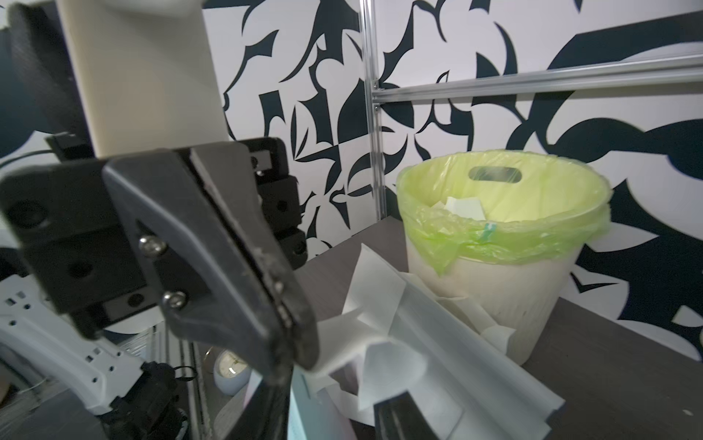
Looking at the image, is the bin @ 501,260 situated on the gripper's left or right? right
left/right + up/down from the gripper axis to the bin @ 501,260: 18.8 cm to the right / 7.7 cm down
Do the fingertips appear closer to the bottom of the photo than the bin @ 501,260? yes
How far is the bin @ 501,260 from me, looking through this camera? around 28.6 cm
